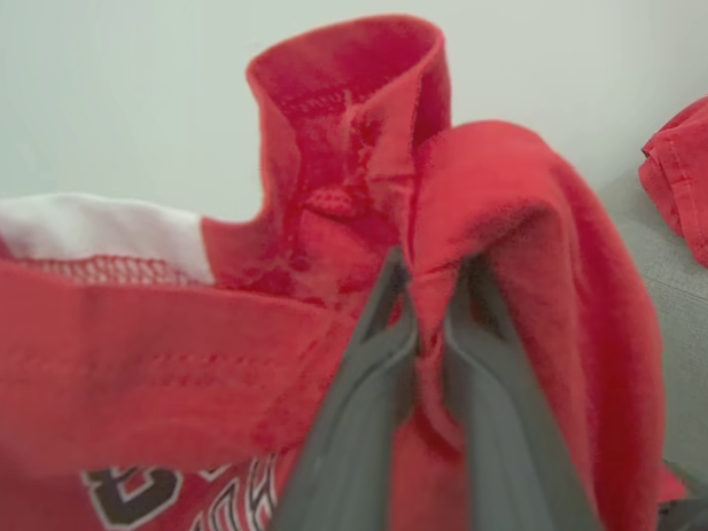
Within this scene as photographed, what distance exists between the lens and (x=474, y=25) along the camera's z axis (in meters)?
0.66

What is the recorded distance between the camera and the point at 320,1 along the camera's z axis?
1.867 feet

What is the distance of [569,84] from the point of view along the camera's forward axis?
0.76m

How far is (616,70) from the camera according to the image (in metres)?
0.79

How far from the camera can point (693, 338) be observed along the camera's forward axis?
480 mm

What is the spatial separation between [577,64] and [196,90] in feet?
1.74

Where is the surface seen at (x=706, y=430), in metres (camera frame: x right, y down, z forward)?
(0.341, 0.162, 0.498)

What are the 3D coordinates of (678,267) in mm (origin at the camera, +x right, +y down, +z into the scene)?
(317, 3, 503)

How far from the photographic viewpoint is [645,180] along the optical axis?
536 millimetres

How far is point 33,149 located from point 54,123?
0.03 meters

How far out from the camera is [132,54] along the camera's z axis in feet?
1.68

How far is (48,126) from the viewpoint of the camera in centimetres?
50.3

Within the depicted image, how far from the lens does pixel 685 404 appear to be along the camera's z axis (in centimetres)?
50.6

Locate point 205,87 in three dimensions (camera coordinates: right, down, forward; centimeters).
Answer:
(-14.1, -17.3, 54.7)

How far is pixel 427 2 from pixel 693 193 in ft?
1.19
